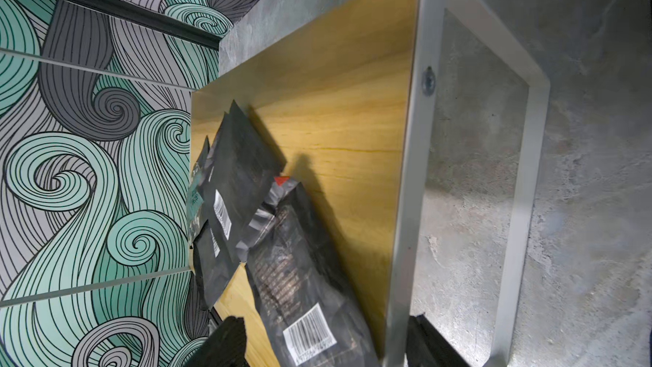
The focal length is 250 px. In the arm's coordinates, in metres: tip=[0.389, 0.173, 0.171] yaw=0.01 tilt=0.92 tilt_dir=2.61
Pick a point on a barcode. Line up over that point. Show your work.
Barcode: at (309, 336)
Going straight down, the gripper lands at: (329, 324)
Error right in the picture ≈ -0.010 m
Error up in the picture ≈ -0.010 m
Picture right, in the arm's axes = (cos(yaw), sin(yaw)) = (cos(0.01), sin(0.01)) = (1.000, 0.010)
Picture up, in the arm's axes = (-sin(yaw), cos(yaw)) = (-0.010, 1.000)
Move = error right * picture right + error up * picture up = -0.010 * (1.000, 0.010) + (-0.010) * (-0.010, 1.000) = (-0.010, -0.010) m
Goal = tip + move = (0.389, 0.173) + (-0.010, -0.010) = (0.379, 0.163) m
Length of the move = sqrt((-0.010)^2 + (-0.010)^2) = 0.014 m
Lined up before moving (within 0.02 m)? 0.014 < 0.02, so yes
